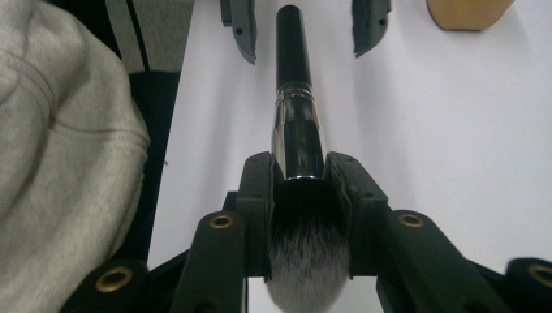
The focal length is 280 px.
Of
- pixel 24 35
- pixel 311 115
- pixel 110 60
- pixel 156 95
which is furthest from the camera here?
pixel 156 95

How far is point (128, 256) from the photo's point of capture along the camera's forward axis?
0.252 meters

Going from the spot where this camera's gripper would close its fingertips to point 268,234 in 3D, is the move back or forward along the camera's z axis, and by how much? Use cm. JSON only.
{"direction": "back", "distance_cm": 4.0}

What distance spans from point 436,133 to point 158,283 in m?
0.247

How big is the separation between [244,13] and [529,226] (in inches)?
9.97

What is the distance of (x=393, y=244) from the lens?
0.204ft

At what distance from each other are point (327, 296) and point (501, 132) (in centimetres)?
25.6

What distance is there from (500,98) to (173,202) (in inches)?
11.70

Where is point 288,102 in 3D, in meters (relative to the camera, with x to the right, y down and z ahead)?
(0.004, -0.018, 0.094)

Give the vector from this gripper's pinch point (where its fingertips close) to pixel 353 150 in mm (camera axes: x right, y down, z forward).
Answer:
(54, -11, 118)

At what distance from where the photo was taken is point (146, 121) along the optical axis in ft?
1.065

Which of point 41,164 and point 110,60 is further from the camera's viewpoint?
point 110,60

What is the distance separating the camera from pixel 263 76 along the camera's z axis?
0.830 ft

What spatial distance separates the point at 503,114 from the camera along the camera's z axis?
250 millimetres

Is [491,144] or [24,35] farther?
[491,144]

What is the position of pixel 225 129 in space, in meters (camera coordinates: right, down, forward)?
(-0.041, -0.022, 0.232)

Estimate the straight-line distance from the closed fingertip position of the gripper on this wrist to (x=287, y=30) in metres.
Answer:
0.081

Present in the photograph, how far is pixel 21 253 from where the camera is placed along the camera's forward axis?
0.662 feet

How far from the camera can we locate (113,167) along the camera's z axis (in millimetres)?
242

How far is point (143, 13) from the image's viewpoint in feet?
3.833

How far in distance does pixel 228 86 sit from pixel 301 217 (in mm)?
195

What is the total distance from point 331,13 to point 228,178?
0.647 feet

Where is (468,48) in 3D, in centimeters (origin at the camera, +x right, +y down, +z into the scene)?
(19.0, -10.6, 27.7)

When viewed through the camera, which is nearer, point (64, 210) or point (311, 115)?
point (311, 115)

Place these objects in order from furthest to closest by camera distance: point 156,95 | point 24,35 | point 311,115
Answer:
point 156,95 → point 24,35 → point 311,115

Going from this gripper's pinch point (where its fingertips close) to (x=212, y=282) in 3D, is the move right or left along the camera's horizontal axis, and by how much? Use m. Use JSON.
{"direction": "left", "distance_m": 0.020}

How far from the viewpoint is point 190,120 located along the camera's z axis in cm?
23.4
